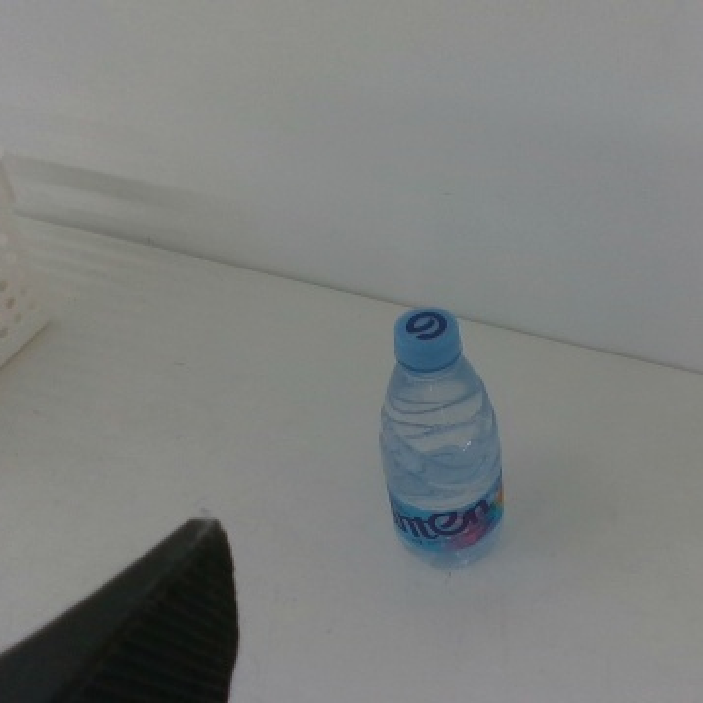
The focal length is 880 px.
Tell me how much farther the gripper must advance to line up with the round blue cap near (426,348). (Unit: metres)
approximately 0.283 m
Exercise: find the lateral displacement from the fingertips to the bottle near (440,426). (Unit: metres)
0.016 m to the left
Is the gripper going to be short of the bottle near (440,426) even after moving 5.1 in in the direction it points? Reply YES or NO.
YES
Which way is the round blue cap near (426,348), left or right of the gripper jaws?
left
